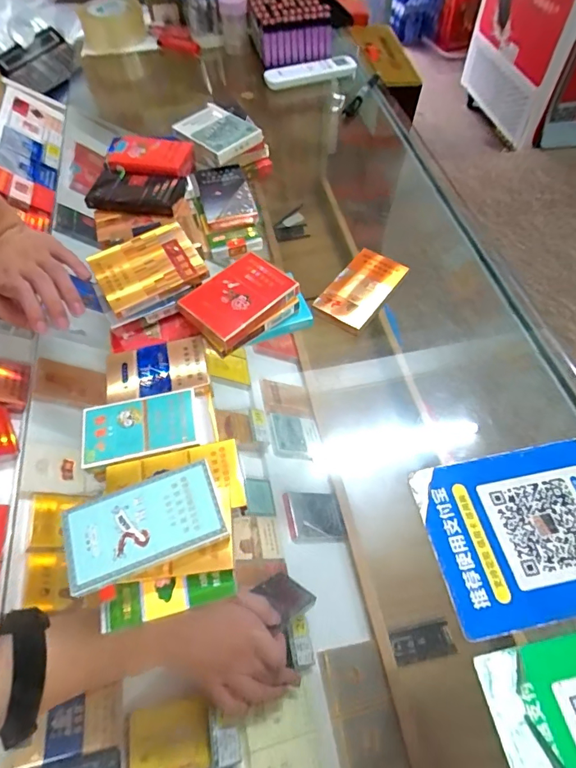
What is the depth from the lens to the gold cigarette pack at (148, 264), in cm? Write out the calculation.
Edges: (99, 291), (195, 247)
True size across the line of sight: about 10.1 cm
Size in the image = sqrt((195 - 99)^2 + (291 - 247)^2) = 106 px
Focal length: about 440 px
Depth = focal length * true size / size in the image = 440 * 10.1 / 106 = 41.9 cm
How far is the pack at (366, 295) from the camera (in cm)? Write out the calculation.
Edges: (386, 257), (333, 319)
True size across the line of sight: about 8.4 cm
Size in the image = sqrt((386 - 333)^2 + (319 - 257)^2) = 82 px
Depth = focal length * true size / size in the image = 440 * 8.4 / 82 = 45.1 cm
